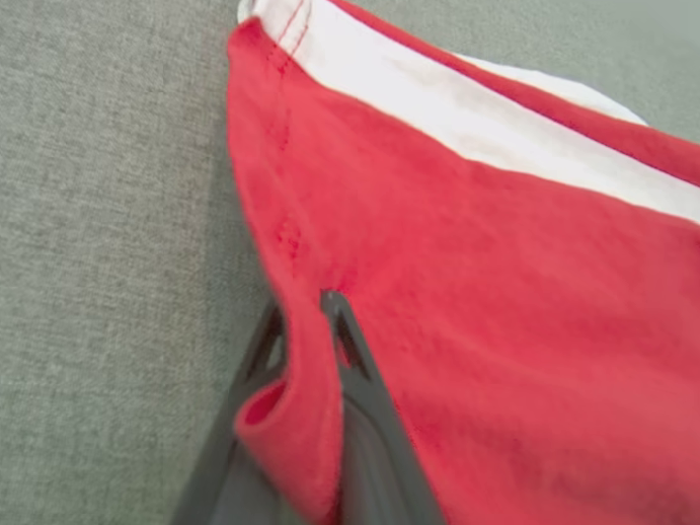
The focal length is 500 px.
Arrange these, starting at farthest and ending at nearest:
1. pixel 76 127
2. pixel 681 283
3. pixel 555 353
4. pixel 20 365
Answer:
1. pixel 681 283
2. pixel 555 353
3. pixel 76 127
4. pixel 20 365

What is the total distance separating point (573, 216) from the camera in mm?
172

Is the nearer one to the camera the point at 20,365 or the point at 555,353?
the point at 20,365

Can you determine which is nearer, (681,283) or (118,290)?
(118,290)

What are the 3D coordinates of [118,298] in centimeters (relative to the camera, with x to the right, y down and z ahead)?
(-5.1, 0.8, 10.3)

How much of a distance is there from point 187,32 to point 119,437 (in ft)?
0.385

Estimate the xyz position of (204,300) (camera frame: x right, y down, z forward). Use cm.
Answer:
(-3.4, 0.9, 11.2)

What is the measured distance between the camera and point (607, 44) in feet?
0.955

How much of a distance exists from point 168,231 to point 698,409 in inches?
6.55

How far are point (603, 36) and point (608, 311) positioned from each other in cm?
20.6

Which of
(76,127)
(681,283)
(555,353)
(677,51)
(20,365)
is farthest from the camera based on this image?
(677,51)

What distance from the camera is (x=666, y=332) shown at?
0.169 m

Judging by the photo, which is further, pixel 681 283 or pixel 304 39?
pixel 681 283

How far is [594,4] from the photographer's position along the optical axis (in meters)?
0.322

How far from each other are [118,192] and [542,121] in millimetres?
156

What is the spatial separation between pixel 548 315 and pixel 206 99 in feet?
0.380

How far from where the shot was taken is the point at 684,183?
0.216 m

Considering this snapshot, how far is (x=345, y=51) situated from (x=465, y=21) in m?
0.089

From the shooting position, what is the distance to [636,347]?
0.534 ft

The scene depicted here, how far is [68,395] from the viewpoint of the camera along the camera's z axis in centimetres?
9.2

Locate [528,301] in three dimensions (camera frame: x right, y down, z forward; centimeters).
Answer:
(5.0, 1.1, 14.7)

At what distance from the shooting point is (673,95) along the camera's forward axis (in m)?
0.296

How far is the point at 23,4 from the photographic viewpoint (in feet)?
0.408
